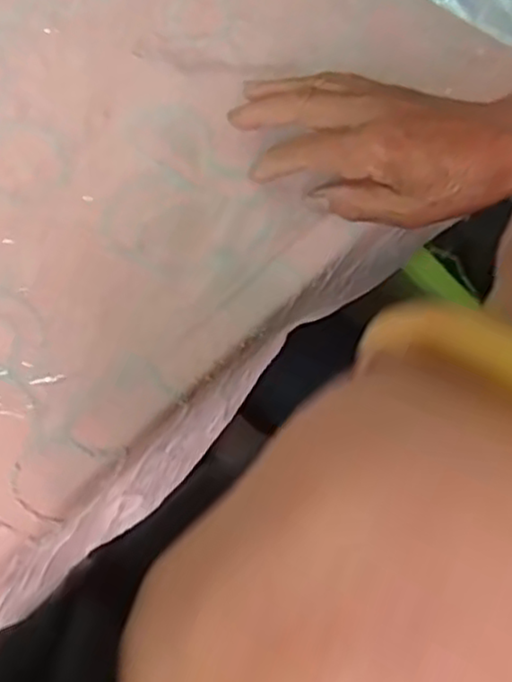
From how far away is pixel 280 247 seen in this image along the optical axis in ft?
1.315

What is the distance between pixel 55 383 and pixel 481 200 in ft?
0.784

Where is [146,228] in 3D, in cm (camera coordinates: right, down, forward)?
(-6.4, -6.6, 39.3)

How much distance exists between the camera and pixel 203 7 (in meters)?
0.449

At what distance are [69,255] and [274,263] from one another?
0.381 feet

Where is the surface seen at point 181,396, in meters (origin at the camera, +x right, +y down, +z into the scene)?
(-0.040, 0.027, 0.367)

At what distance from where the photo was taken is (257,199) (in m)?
0.409

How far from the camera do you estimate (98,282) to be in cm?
37.2

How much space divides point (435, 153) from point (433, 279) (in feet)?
1.266

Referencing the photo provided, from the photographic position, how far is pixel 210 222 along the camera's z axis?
0.402m

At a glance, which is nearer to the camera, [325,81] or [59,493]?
[59,493]

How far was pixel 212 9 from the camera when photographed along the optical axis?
451 mm

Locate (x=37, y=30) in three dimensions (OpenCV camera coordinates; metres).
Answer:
(-0.144, -0.205, 0.425)

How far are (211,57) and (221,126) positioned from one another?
53 millimetres

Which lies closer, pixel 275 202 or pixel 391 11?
pixel 275 202

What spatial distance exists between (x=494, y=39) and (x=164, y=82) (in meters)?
0.224

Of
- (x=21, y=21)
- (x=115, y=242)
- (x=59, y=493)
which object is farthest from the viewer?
(x=21, y=21)

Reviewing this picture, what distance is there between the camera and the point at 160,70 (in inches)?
16.74

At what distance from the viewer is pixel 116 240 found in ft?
1.264

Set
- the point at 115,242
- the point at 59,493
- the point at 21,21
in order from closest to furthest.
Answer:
the point at 59,493, the point at 115,242, the point at 21,21

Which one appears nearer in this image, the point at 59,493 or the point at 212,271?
the point at 59,493

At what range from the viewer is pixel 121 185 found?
40.1 cm

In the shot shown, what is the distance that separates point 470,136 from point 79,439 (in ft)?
0.816
